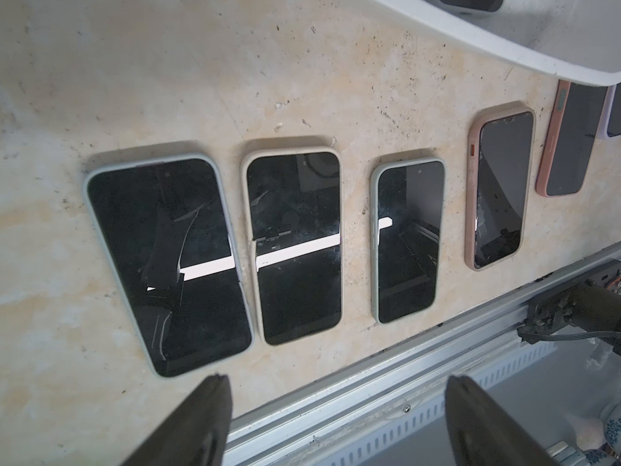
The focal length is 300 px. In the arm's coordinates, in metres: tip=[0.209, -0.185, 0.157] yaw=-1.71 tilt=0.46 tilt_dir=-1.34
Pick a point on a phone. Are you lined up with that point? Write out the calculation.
Phone: at (503, 126)
Going straight down, the gripper lands at: (248, 232)
Offset right in the picture ≈ 0.238 m
Offset up in the picture ≈ 0.064 m
Picture right, in the arm's axes = (cos(yaw), sin(yaw)) = (cos(-1.71), sin(-1.71)) = (-0.139, -0.990)
Picture up, in the arm's axes = (-sin(yaw), cos(yaw)) = (0.990, -0.139)
Move = offset right × picture right + offset up × picture up = 0.238 × (-0.139, -0.990) + 0.064 × (0.990, -0.139) = (0.030, -0.245) m
New position = tip + move = (0.209, -0.185) + (0.030, -0.245) = (0.239, -0.430) m
Distance to move = √(0.030² + (-0.245)²) = 0.247 m
Lined up (within 0.02 m)? 0.247 ≥ 0.02, so no
